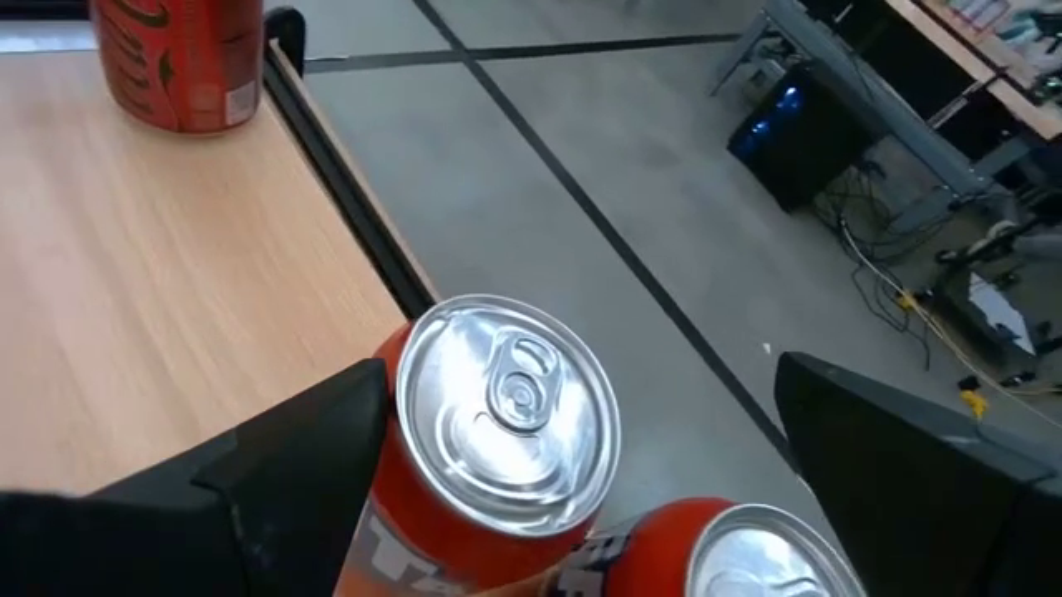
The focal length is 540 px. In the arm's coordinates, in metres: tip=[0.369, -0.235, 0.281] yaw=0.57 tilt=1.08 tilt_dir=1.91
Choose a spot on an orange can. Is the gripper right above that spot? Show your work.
Orange can: at (500, 417)
Spot straight below the gripper: (559, 412)
Error right in the image ≈ -0.014 m
Error up in the image ≈ -0.004 m
Image right, in the arm's axes = (cos(yaw), sin(yaw)) = (cos(0.57), sin(0.57)) = (0.842, 0.540)
Image up, in the arm's axes = (-sin(yaw), cos(yaw)) = (-0.540, 0.842)
Move = error right × image right + error up × image up = -0.014 × (0.842, 0.540) + (-0.004) × (-0.540, 0.842) = (-0.010, -0.011) m
New position = tip + move = (0.369, -0.235) + (-0.010, -0.011) = (0.359, -0.246) m
Length of the move = √((-0.010)² + (-0.011)²) = 0.015 m
Lined up (within 0.02 m)? 0.015 < 0.02, so yes
